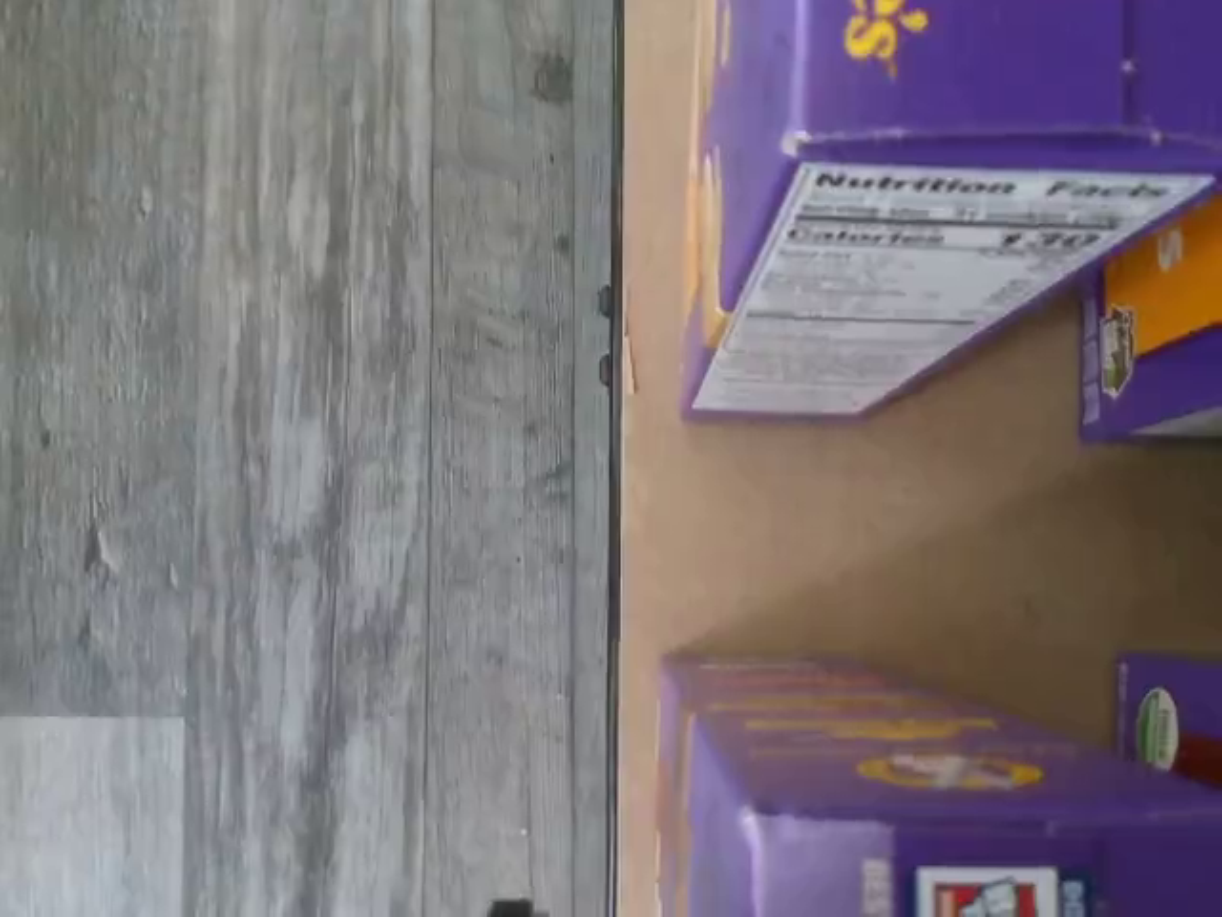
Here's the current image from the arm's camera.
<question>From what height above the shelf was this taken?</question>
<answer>12.0 inches.</answer>
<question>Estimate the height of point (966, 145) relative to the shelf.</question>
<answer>7.8 inches.</answer>
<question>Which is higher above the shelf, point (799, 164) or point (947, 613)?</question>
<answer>Point (799, 164).</answer>
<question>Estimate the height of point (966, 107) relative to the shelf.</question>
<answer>7.8 inches.</answer>
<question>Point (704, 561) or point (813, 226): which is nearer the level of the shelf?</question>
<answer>Point (704, 561).</answer>
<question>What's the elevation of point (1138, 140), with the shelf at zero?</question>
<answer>7.8 inches.</answer>
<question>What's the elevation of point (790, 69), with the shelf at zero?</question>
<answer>7.7 inches.</answer>
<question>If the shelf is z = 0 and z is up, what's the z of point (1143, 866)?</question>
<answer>7.8 inches.</answer>
